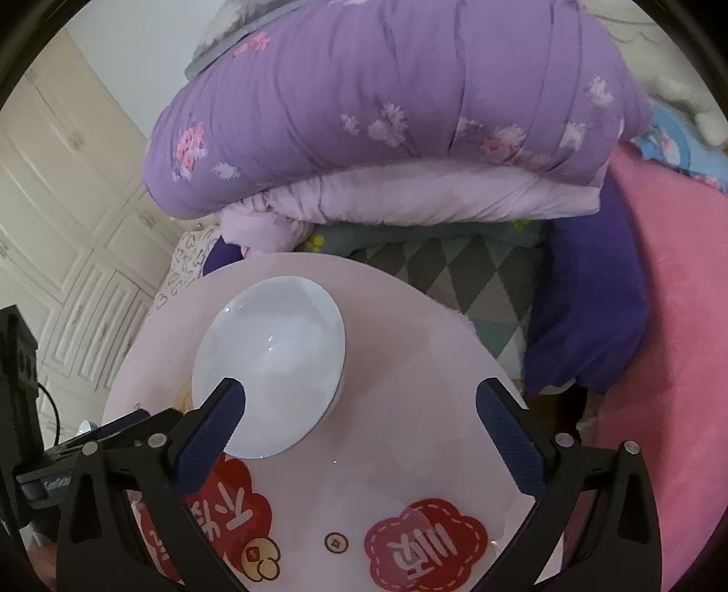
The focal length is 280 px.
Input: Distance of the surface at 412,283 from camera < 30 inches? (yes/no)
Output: yes
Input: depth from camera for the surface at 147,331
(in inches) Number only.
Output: 13.3
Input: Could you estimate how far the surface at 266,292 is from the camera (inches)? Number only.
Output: 7.2
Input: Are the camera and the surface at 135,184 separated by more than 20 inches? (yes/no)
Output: yes
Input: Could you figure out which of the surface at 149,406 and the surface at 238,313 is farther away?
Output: surface at 149,406
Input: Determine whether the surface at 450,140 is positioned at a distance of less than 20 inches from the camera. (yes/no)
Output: yes
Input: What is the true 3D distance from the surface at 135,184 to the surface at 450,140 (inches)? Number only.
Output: 75.3
